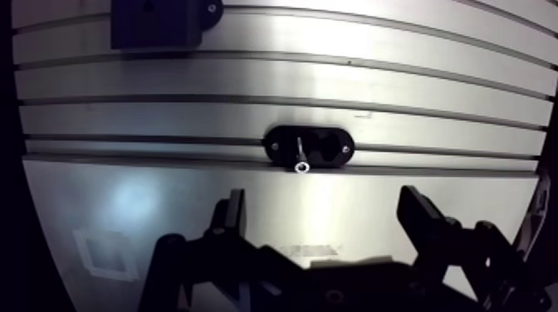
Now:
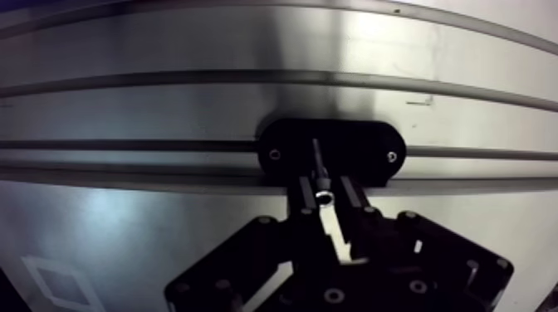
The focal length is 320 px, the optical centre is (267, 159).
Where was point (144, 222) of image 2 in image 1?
[186, 193]
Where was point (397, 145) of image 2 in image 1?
[349, 142]
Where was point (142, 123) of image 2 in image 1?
[193, 126]
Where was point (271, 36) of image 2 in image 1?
[275, 77]
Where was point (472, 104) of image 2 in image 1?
[399, 117]
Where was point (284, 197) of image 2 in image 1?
[282, 172]
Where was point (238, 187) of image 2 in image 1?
[252, 168]
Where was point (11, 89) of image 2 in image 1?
[94, 97]
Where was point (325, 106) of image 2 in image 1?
[305, 118]
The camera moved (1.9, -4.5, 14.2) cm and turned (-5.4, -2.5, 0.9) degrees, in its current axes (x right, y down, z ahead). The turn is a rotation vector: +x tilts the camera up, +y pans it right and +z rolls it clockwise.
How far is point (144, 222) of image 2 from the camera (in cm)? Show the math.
In image 1: (186, 193)
Lens distortion: too large to triangulate
Depth by eye ≈ 24.2 cm
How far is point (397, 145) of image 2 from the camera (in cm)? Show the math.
In image 1: (349, 142)
Lens distortion: too large to triangulate
Depth by eye ≈ 20.6 cm
